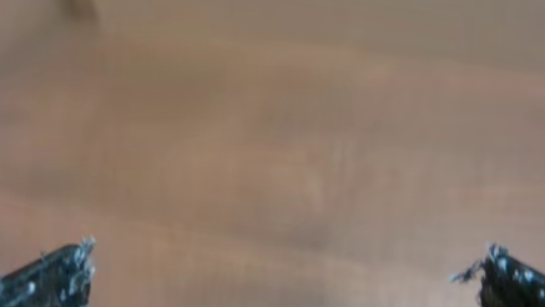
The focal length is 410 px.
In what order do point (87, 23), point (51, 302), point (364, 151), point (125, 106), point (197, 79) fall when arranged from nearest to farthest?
1. point (51, 302)
2. point (364, 151)
3. point (125, 106)
4. point (197, 79)
5. point (87, 23)

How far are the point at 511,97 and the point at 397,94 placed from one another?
157 millimetres

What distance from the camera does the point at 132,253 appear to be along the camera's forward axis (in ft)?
1.223

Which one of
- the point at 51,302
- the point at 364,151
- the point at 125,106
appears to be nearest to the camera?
the point at 51,302

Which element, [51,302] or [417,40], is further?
[417,40]

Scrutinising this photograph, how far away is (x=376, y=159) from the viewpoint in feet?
1.485

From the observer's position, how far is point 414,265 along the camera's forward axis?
1.165 feet

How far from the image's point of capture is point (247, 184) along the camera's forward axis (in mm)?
431

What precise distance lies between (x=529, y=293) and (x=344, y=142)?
0.400 m

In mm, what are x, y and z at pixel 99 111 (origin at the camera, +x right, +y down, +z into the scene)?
(-224, -55, 532)

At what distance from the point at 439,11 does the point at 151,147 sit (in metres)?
0.435

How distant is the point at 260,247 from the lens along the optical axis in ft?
1.225

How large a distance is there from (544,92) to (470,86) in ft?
0.328

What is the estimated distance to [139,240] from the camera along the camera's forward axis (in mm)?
384

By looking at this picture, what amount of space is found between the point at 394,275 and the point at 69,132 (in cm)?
40.4

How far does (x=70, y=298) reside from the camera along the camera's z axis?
9.2cm

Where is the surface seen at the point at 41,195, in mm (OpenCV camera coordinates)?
(-236, 42, 428)

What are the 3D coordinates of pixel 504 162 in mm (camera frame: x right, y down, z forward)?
(261, 11, 444)

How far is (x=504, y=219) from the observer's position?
1.267ft

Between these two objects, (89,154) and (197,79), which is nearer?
(89,154)

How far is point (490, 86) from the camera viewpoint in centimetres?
55.2

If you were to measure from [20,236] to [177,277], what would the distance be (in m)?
0.161

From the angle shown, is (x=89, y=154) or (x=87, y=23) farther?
(x=87, y=23)
